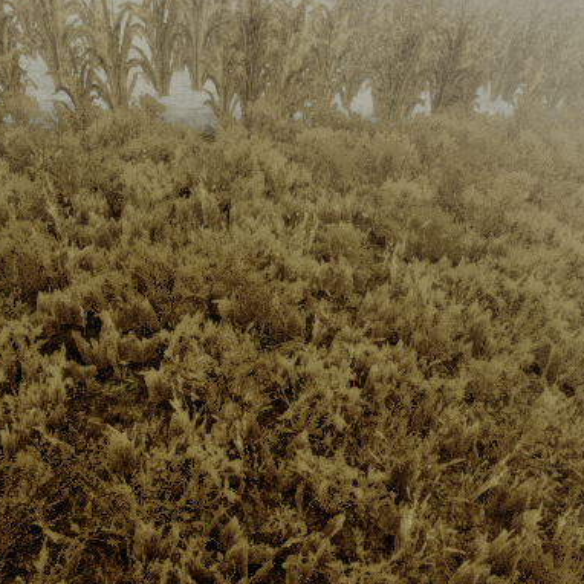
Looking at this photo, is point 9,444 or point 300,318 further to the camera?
point 300,318

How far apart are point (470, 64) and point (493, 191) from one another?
15.0 ft

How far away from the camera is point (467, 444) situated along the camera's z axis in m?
3.40

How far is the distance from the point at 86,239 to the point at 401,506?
11.7ft

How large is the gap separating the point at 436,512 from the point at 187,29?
7.95 m

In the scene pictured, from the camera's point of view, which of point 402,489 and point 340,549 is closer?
point 340,549

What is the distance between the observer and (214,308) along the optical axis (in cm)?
424

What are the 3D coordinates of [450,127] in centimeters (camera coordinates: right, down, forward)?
(267, -276, 796)

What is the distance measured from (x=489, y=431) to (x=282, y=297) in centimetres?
189

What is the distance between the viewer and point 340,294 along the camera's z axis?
464 centimetres

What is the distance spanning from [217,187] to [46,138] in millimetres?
1712

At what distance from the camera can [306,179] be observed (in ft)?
18.6

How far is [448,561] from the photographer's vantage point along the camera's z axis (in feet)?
9.47

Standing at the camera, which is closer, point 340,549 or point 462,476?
point 340,549

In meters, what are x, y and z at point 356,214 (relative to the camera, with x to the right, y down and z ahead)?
(0.78, -0.91, 5.69)

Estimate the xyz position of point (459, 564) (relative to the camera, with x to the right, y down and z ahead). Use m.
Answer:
(1.00, 1.61, 2.88)

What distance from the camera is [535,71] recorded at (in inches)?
374

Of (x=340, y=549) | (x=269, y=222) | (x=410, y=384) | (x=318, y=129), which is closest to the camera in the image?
(x=340, y=549)

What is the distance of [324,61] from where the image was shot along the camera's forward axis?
8234 mm

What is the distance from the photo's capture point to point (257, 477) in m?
3.10

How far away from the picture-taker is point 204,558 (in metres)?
2.63

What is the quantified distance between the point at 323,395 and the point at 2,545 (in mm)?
1876

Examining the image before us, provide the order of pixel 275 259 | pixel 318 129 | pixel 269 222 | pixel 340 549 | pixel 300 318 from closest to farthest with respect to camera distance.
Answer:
pixel 340 549, pixel 300 318, pixel 275 259, pixel 269 222, pixel 318 129
